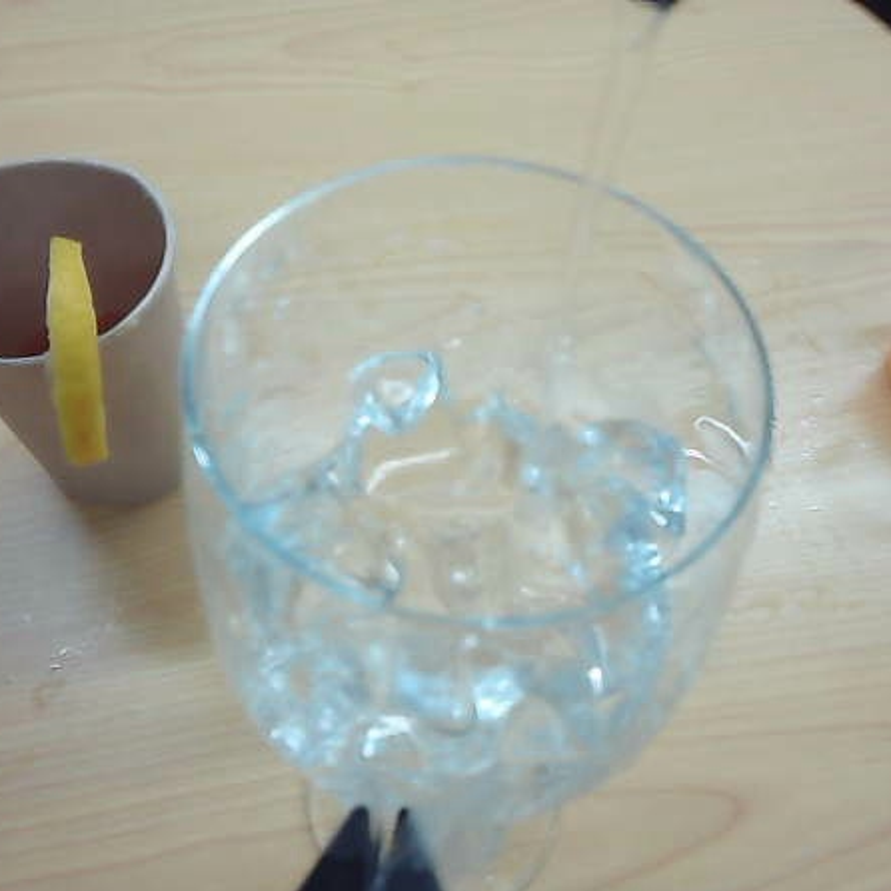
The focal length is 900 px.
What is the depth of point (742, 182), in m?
0.41
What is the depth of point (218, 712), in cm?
27.7
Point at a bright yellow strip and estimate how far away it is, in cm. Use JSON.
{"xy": [70, 304], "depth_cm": 20.1}
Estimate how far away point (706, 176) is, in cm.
41.4
